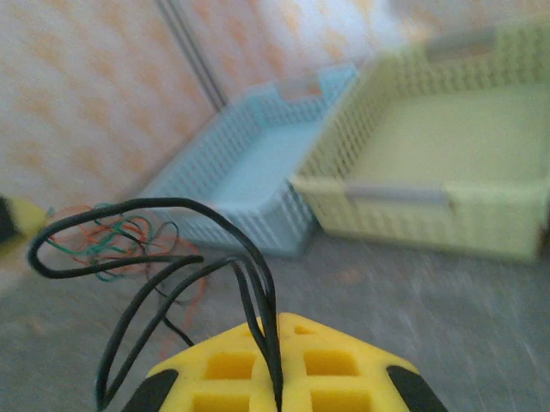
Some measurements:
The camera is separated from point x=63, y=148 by 63 cm.
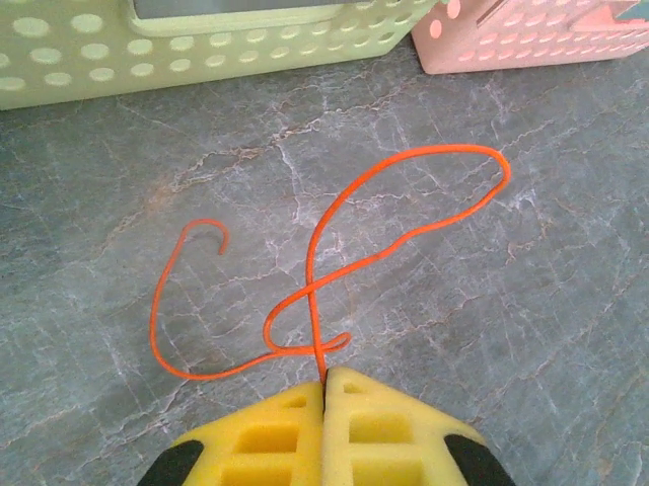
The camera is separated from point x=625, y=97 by 30 cm.
